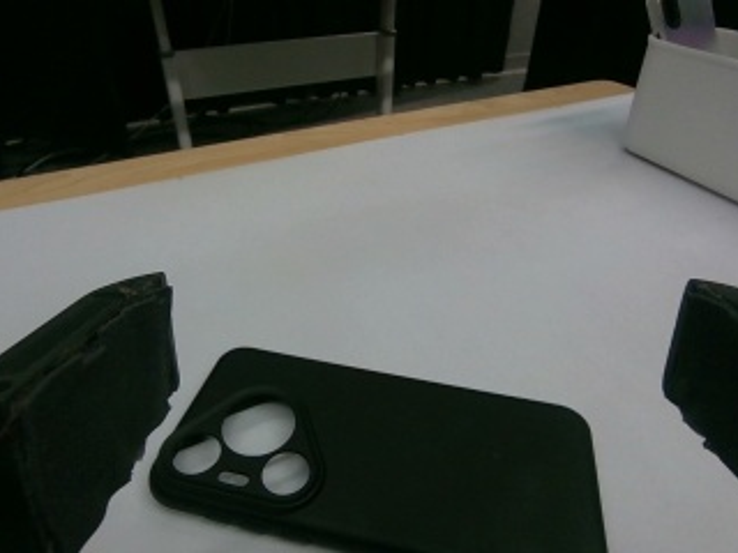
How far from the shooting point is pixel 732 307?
7.8 centimetres

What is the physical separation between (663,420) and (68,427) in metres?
0.235

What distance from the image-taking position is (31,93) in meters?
1.584

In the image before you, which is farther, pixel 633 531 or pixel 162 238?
pixel 162 238

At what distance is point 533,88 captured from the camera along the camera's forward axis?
153.3 centimetres

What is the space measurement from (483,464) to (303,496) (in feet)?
0.224

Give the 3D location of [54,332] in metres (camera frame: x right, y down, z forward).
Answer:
(-0.042, 0.008, 0.068)

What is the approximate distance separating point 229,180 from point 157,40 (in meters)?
1.315

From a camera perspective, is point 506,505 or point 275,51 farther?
point 275,51

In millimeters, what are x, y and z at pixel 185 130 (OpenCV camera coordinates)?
(-590, -472, 1613)

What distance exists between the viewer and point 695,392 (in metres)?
0.085

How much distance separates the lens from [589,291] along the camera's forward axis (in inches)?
11.45

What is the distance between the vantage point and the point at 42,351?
63 mm

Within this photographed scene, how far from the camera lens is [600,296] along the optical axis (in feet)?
0.947

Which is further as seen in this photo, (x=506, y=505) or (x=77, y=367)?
(x=506, y=505)

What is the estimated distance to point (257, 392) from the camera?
213 mm

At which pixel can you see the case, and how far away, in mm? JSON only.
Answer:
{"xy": [393, 461], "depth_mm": 189}

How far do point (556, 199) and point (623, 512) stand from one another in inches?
9.65
